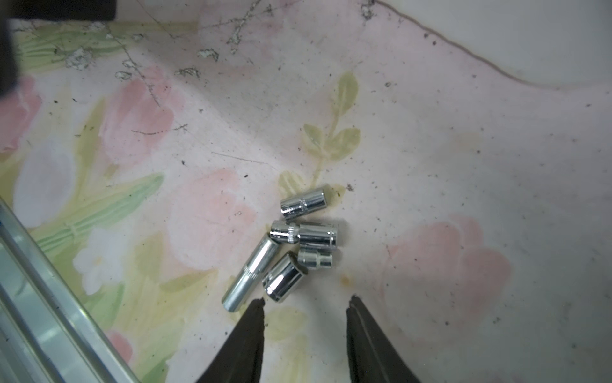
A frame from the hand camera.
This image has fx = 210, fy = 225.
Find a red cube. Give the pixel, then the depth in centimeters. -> Not visible
Distance of the spot at pixel (x=171, y=79) from the lens (centimeters)? Round it. -> 16
Give me the range from the camera to the stubby socket at pixel (x=284, y=281). In centimeters, please. Round it. -> 11
